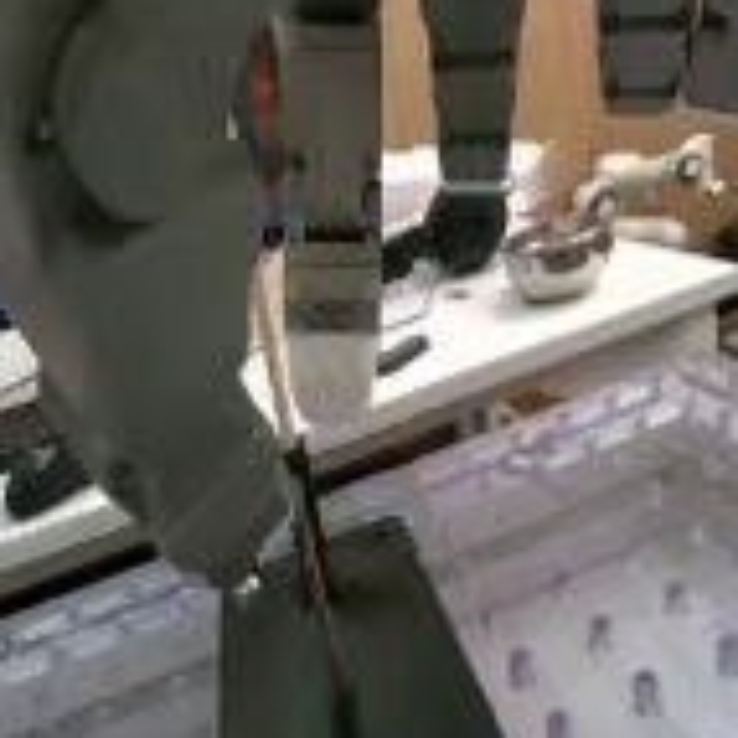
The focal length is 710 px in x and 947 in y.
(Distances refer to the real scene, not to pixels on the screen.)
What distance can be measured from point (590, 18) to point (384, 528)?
2.57 meters

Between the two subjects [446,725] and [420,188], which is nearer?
[446,725]

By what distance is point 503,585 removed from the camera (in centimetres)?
23.1

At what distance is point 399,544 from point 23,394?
862 millimetres

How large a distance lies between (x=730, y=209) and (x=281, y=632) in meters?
3.04

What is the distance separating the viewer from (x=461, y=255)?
90.0cm

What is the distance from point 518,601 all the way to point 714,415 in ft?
0.41

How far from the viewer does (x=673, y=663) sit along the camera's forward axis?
0.18m

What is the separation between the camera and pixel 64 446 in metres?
0.61

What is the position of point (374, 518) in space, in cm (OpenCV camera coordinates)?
(0.3, 4.7, 29.5)

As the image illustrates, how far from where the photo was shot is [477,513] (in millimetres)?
274

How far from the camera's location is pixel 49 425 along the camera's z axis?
75.3cm

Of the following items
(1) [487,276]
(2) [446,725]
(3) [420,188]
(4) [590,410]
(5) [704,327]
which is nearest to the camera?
(2) [446,725]

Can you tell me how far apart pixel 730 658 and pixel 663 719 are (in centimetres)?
2.6

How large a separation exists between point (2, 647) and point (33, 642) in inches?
0.55

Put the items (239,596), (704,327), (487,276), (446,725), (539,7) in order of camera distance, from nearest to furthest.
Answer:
(446,725)
(239,596)
(704,327)
(487,276)
(539,7)

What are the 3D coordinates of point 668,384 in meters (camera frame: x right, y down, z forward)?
(0.141, 0.005, 0.324)

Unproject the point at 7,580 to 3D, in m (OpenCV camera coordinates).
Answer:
(-0.287, 0.128, 0.582)

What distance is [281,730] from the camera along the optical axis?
187 mm

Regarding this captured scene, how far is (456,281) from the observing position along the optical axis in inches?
34.99

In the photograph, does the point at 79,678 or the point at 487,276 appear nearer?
the point at 79,678

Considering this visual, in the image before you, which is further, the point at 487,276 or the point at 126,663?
the point at 487,276

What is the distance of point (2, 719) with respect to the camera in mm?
246
